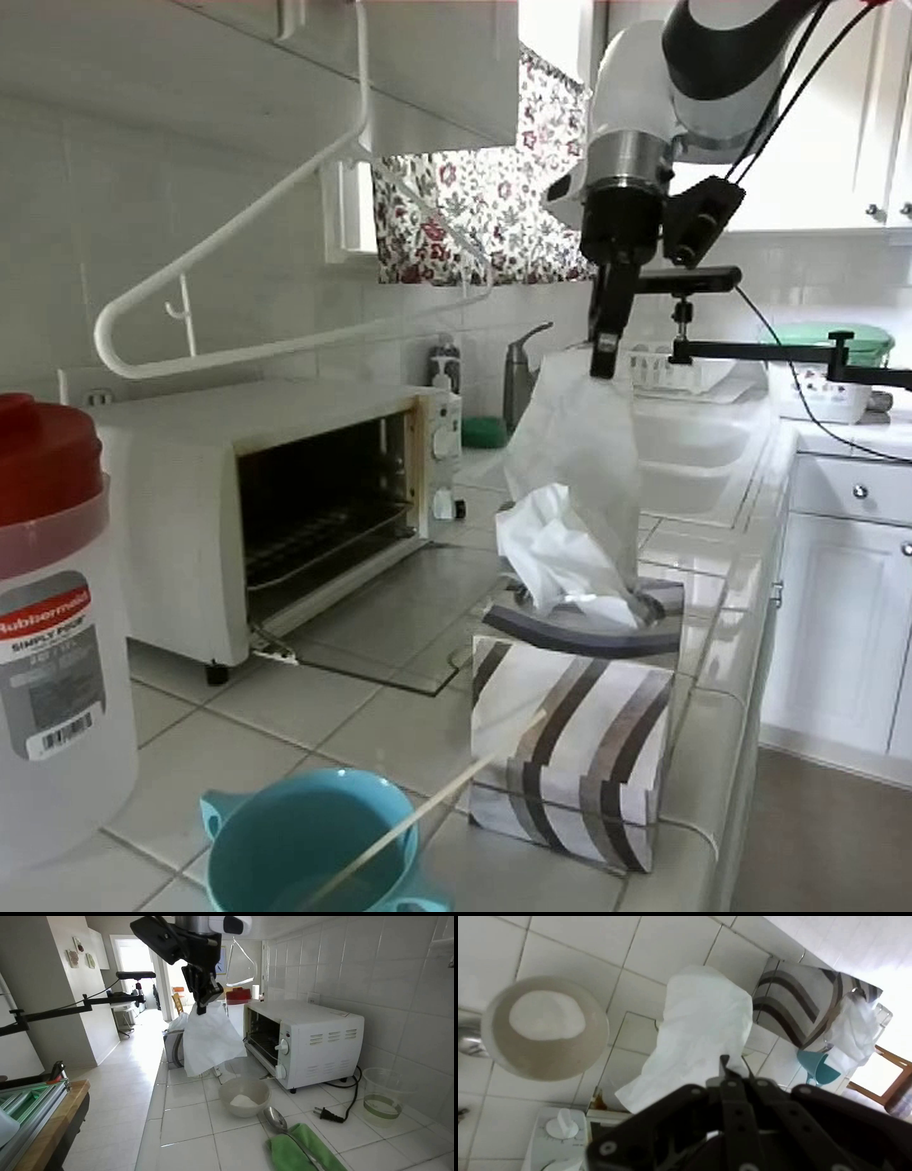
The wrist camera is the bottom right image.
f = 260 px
please estimate depth for the spot at pixel x=736, y=1070
=> about 5.7 inches
Next, the distance between the spot at pixel x=779, y=1105 and the spot at pixel x=808, y=929.
=> about 70.6 inches
Which is the closer of the two, the spot at pixel x=779, y=1105 or the spot at pixel x=550, y=1012?
=> the spot at pixel x=779, y=1105
Judging by depth only, is the spot at pixel x=808, y=929 nearer to the viewer than the spot at pixel x=629, y=927? Write 1 for yes and 0 for no.
=> 0
I'm checking: the spot at pixel x=848, y=1046 further than 30 inches from the camera? Write 1 for yes and 0 for no.
=> 0
Find the real distance, not the image one, between the spot at pixel x=736, y=1070 and the spot at pixel x=550, y=1012.
=> about 10.4 inches
9 inches — is the spot at pixel x=846, y=995 closer than that to the camera? Write 1 for yes and 0 for no.
=> 0
